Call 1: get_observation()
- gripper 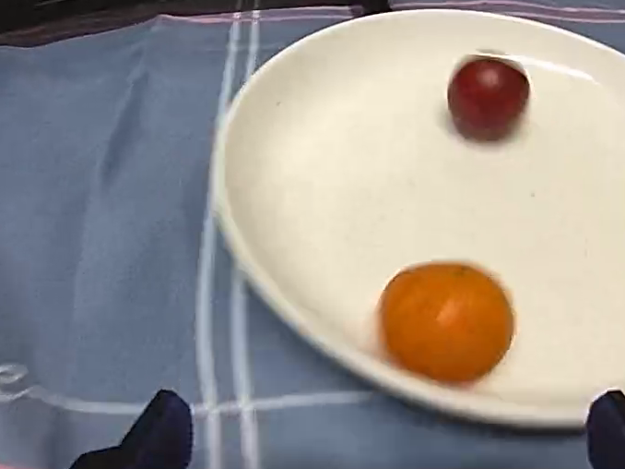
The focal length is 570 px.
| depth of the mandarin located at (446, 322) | 16.9 cm |
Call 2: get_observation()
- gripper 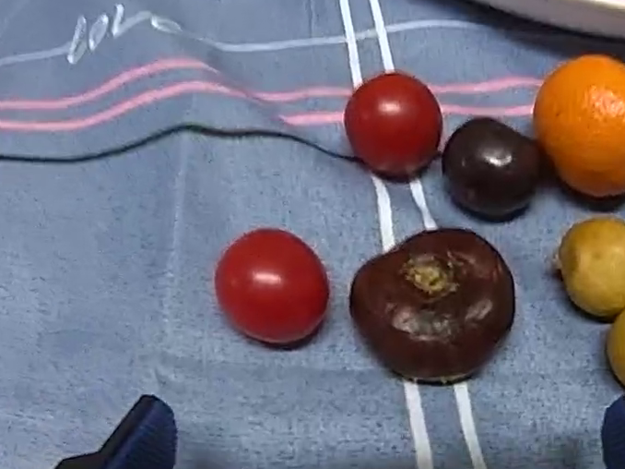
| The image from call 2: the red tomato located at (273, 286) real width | 2.9 cm |
